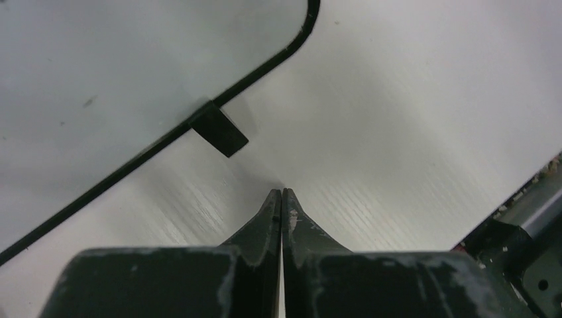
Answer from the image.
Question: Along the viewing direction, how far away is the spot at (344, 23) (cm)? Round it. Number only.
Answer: 15

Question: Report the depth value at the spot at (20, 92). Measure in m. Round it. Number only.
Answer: 0.14

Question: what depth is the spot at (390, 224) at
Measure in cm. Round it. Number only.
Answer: 16

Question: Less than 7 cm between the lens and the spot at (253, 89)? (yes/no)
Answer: No.

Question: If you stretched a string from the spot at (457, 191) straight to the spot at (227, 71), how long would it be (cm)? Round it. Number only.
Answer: 14

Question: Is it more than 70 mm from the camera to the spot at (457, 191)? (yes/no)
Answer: Yes.

